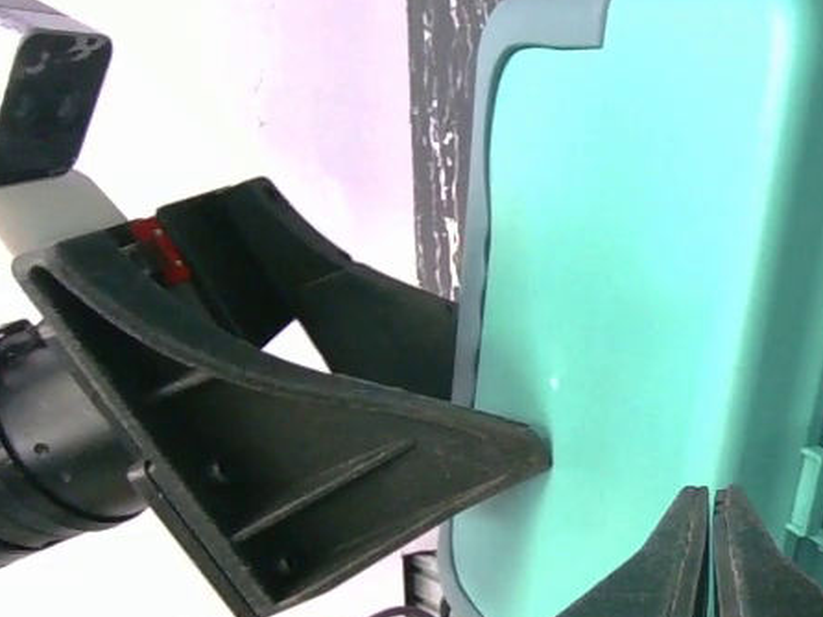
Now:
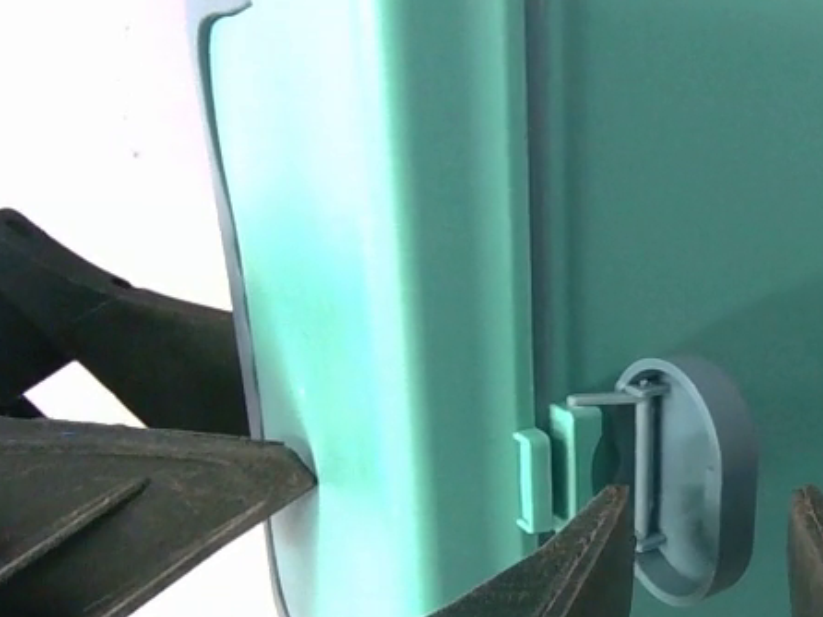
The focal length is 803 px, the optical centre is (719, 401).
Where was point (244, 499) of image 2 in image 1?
[489, 471]
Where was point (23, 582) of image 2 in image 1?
[300, 519]
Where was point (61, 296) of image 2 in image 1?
[298, 261]
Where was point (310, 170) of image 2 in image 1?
[653, 199]
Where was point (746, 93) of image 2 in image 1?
out of view
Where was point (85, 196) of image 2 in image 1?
[208, 156]
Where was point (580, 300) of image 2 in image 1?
out of view
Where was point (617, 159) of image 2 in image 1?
out of view
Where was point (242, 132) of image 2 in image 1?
[547, 148]
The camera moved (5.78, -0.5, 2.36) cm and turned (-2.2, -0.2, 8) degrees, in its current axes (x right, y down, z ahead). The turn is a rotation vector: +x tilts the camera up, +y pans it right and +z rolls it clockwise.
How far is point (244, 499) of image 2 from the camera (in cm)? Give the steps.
Match in image 1: (489, 471)
Lens distortion: small
Without the rotation = (489, 471) rotated by (2.2, 0.2, -8) degrees = (503, 471)
Shift in x = 503 - 244 = 259 px
Pixels from centre = 503 - 719 = -216 px
Depth = (focal length * move right - pixels from centre * move ahead) / shift = (803 * 5.78 - (-216) * 2.36) / 259 = (4641.34 - (-509.76)) / 259 = 5151.1 / 259 = 19.9 cm
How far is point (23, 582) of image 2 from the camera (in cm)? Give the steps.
Match in image 1: (300, 519)
Lens distortion: too large to triangulate
Depth by eye ~ 18.5 cm
